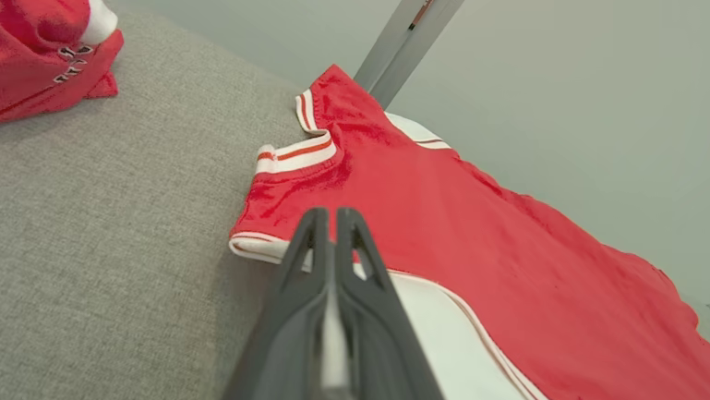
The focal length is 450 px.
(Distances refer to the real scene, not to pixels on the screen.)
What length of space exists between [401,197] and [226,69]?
0.582ft

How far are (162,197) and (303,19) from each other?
1.704 ft

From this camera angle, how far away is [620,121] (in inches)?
30.85

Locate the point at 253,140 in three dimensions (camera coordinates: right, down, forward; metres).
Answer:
(-0.066, -0.039, 0.291)

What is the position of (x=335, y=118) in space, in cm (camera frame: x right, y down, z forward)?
(-1.5, -6.4, 35.3)

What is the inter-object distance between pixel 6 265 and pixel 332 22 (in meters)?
0.595

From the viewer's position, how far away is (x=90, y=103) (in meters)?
0.235

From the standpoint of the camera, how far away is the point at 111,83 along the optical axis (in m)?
0.244

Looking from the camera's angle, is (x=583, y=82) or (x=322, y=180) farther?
(x=583, y=82)

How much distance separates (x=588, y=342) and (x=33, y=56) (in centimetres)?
32.7

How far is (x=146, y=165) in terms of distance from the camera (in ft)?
0.736

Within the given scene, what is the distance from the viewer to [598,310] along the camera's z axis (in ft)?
1.035

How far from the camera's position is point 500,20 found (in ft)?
2.224

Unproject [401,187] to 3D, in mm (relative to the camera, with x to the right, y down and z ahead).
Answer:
(30, -8, 298)

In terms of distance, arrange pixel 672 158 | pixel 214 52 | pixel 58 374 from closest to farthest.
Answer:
pixel 58 374, pixel 214 52, pixel 672 158

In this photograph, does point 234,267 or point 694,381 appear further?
point 694,381

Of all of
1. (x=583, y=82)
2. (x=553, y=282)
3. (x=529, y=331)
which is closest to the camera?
(x=529, y=331)

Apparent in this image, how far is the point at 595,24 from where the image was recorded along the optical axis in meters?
0.685

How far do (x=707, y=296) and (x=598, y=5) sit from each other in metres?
0.780

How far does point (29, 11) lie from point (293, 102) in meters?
0.219

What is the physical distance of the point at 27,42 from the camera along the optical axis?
17.4 cm

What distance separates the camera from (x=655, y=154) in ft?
2.719

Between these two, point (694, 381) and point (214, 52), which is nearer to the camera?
point (694, 381)
